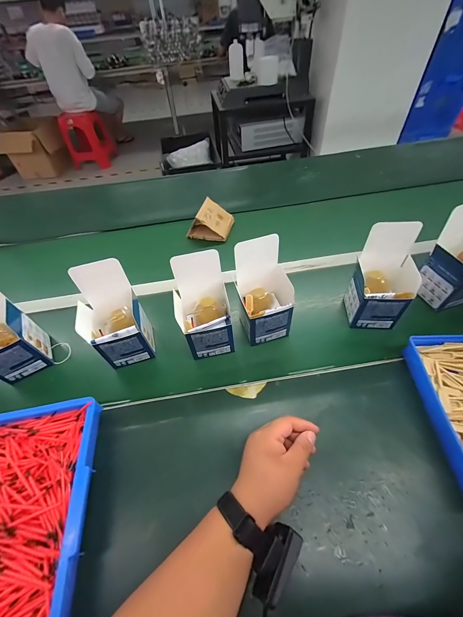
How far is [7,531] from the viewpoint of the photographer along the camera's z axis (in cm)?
32.7

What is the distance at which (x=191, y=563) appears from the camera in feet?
0.912

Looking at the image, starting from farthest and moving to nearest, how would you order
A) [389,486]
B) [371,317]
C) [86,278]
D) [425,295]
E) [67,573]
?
[425,295]
[371,317]
[86,278]
[389,486]
[67,573]

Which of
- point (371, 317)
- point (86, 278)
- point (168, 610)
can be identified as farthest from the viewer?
point (371, 317)

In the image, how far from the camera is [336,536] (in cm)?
32.0

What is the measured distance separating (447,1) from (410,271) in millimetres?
1702

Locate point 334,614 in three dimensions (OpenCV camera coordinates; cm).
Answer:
(11.2, 33.3, 28.0)

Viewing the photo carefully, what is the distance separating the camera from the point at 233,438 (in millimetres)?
413

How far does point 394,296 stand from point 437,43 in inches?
70.14

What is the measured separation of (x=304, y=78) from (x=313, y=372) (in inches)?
77.01

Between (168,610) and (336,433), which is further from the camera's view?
(336,433)

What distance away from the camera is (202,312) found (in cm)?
46.1

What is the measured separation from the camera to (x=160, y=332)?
20.27 inches

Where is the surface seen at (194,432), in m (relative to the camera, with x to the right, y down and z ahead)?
(-0.062, 0.207, 0.428)

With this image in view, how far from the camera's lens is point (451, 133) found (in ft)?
5.249

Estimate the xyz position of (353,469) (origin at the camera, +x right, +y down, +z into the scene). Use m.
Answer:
(0.174, 0.229, 0.365)

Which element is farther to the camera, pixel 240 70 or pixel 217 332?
pixel 240 70

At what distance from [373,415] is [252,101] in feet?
6.125

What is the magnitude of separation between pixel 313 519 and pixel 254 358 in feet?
0.843

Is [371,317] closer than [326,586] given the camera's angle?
No

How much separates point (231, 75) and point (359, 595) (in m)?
2.310

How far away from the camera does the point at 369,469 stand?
0.362m

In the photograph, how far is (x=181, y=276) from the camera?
433 millimetres
